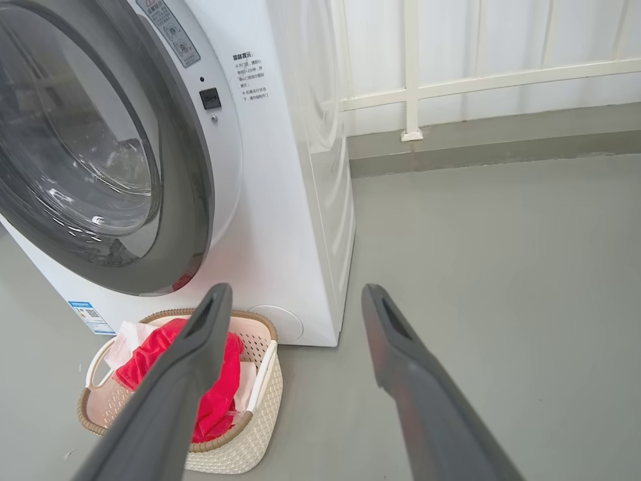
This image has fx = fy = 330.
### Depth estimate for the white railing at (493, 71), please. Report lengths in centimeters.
125.4 cm

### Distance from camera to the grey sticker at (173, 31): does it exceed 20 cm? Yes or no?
Yes

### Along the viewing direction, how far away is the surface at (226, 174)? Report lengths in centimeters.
45.3 cm

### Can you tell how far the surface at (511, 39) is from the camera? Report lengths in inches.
47.1 in

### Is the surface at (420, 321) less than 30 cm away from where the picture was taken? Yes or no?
No

